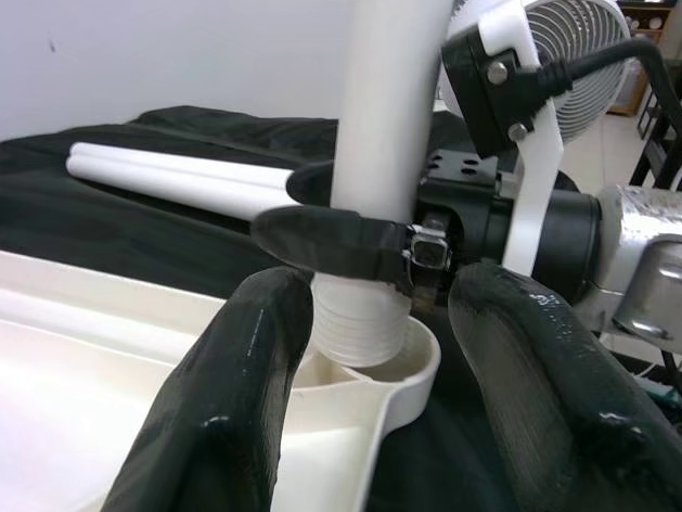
the surface at (488, 16) camera distance - 13 centimeters
sensor-to-surface at (248, 387) distance - 6 centimeters
the surface at (189, 372)-the surface at (334, 253) closer to camera - the surface at (189, 372)
distance camera to the surface at (152, 164) - 44 centimeters
